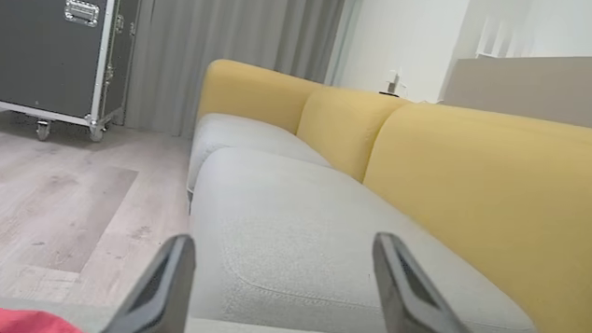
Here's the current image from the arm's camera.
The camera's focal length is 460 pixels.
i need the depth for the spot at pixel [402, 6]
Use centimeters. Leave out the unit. 255.2
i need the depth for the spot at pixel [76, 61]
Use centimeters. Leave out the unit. 231.9
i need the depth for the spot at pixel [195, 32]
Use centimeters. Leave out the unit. 344.8
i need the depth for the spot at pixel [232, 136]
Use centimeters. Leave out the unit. 190.7
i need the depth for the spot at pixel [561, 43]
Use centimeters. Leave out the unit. 175.3
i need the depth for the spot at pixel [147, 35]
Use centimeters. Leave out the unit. 338.3
